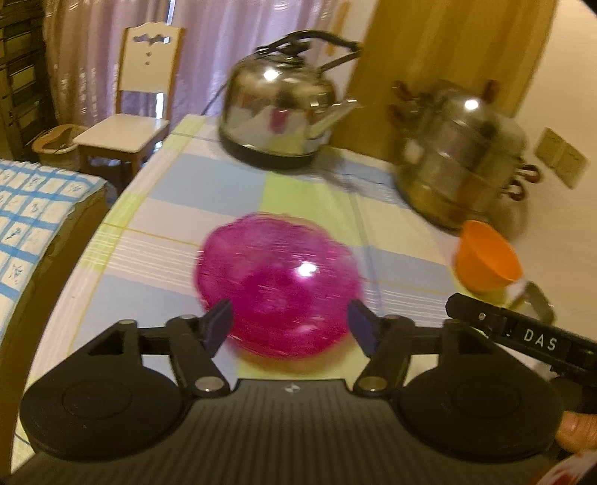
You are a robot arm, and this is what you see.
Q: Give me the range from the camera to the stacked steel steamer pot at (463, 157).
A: Roughly 0.436 meters from the viewpoint.
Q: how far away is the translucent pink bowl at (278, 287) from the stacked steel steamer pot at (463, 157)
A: Somewhere around 0.414 meters.
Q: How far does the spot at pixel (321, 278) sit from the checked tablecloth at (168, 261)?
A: That's roughly 0.187 meters.
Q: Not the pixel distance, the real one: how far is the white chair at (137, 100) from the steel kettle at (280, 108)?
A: Roughly 1.363 meters.
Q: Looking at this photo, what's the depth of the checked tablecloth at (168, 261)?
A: The depth is 0.316 meters.
